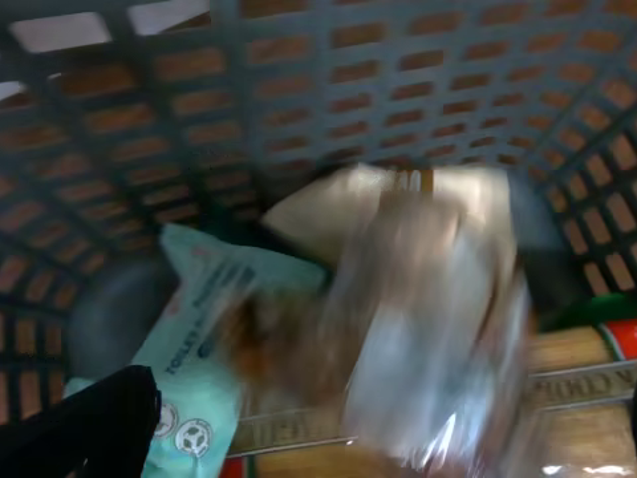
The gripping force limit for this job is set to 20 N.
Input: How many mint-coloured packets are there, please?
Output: One mint-coloured packet.
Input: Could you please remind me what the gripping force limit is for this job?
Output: The gripping force limit for this job is 20 N.
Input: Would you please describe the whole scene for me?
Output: The view looks down into a grey plastic basket with a grid of openings in its sides. Inside are several packaged items, including a mint-coloured packet on the left and a blurry, shiny clear package near the middle. The picture is rather dim, and dark gripper parts show at the edges.
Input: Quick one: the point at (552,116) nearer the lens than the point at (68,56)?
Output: No.
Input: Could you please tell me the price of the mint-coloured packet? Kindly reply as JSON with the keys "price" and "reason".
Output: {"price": null, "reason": "The price can't be told from this photo."}
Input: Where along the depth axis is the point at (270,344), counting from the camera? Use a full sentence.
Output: In camera coordinates, the point at (270,344) has a depth of 20.6 cm.
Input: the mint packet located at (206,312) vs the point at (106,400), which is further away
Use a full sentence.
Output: Of the mint packet located at (206,312) and the point at (106,400), the more remote from the camera is the mint packet located at (206,312).
